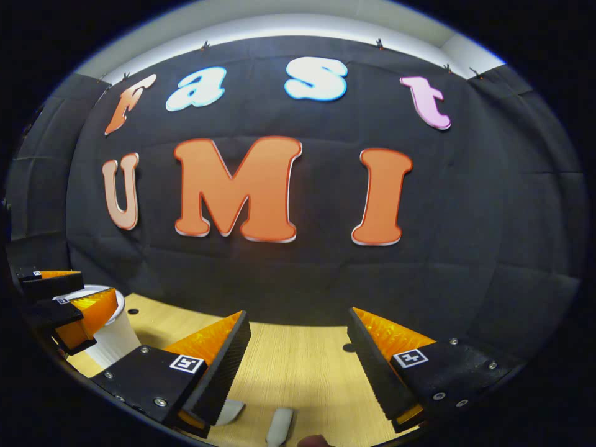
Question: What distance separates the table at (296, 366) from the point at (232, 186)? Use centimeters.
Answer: 46.3 centimetres.

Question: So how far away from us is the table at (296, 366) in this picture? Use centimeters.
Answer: 30.8 centimetres.

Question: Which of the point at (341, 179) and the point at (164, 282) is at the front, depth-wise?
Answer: The point at (341, 179).

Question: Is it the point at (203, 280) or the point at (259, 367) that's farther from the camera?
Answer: The point at (203, 280).

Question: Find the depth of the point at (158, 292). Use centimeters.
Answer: 48.3 centimetres.

